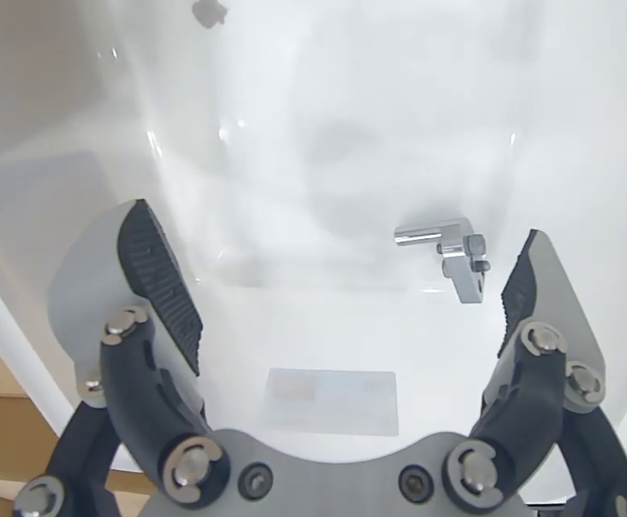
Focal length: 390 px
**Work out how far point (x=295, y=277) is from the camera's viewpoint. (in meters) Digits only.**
0.220

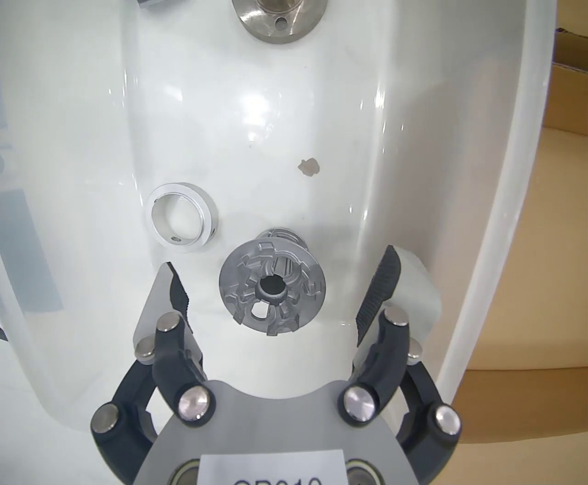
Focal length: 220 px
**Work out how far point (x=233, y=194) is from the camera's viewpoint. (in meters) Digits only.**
0.163

